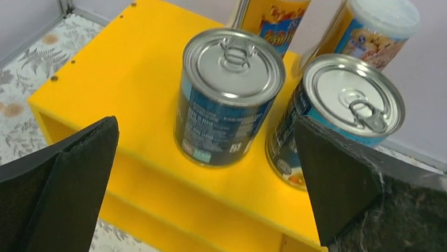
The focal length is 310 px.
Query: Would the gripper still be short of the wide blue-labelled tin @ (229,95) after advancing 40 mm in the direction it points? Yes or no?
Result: yes
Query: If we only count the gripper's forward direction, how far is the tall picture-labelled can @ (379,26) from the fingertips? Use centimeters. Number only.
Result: 13.0
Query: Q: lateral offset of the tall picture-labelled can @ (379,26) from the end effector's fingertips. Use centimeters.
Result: right by 15.1
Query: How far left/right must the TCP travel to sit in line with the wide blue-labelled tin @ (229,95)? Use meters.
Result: right by 0.017
